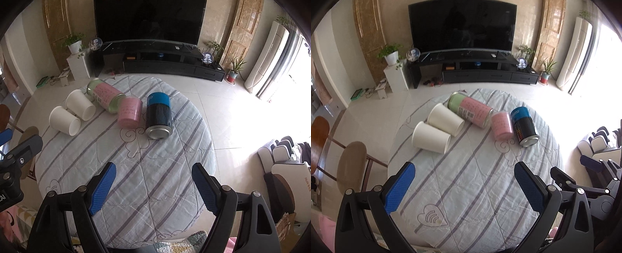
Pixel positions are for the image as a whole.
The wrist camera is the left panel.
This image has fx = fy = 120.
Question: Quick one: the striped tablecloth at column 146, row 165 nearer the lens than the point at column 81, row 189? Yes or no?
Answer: no

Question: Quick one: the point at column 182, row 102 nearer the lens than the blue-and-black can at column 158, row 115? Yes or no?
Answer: no

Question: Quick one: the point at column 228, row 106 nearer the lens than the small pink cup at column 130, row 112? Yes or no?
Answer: no

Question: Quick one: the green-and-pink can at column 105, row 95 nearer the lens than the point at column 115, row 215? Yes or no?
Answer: no

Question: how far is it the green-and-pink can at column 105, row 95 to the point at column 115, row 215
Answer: about 296 mm

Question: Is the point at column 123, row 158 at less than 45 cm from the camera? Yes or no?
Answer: yes

